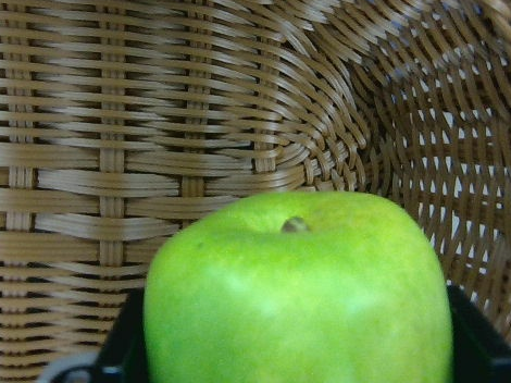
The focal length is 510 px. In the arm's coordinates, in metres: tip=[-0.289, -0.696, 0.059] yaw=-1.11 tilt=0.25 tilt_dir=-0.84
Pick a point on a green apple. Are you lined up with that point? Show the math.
Green apple: at (287, 287)
Going straight down, the gripper lands at: (254, 256)
Gap right in the picture ≈ -0.014 m (measured in the arm's xy plane; from this camera angle, the point appears right of the landing spot)
Gap up in the picture ≈ 0.023 m (measured in the arm's xy plane; from this camera angle, the point appears below the landing spot)
Picture right, in the arm's axes = (cos(yaw), sin(yaw)) = (cos(-1.11), sin(-1.11)) = (0.445, -0.896)
Picture up, in the arm's axes = (-sin(yaw), cos(yaw)) = (0.896, 0.445)
Move = gap right × picture right + gap up × picture up = -0.014 × (0.445, -0.896) + 0.023 × (0.896, 0.445) = (0.014, 0.023) m
Target = tip + move = (-0.289, -0.696) + (0.014, 0.023) = (-0.275, -0.673) m
Distance to move = √(0.014² + 0.023²) = 0.027 m
Lined up (within 0.02 m)? 0.027 ≥ 0.02, so no
